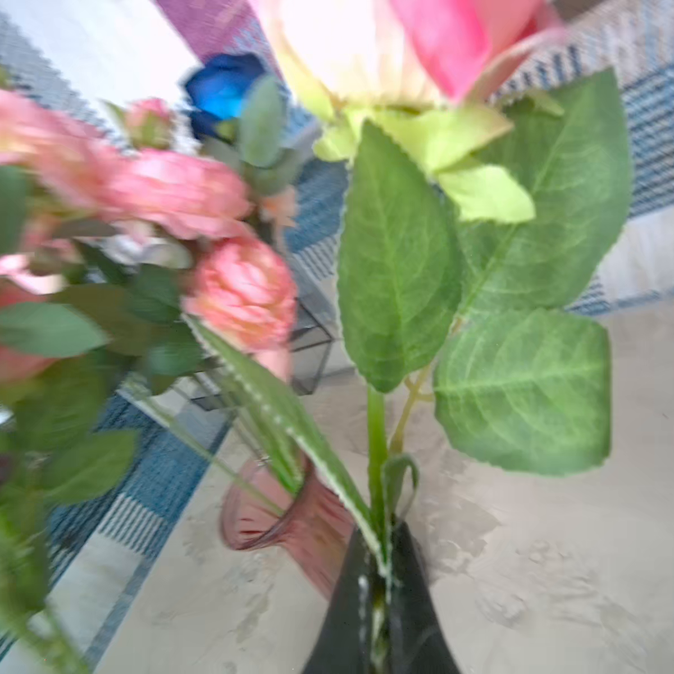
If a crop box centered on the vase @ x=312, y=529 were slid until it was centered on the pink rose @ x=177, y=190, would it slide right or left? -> left
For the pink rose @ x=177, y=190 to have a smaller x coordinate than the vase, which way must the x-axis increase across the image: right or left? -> right
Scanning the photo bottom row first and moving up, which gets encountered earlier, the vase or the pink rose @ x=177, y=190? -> the vase
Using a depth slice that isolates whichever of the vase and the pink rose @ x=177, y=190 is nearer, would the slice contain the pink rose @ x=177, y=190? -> yes
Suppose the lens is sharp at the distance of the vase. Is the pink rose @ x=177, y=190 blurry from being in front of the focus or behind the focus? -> in front of the focus
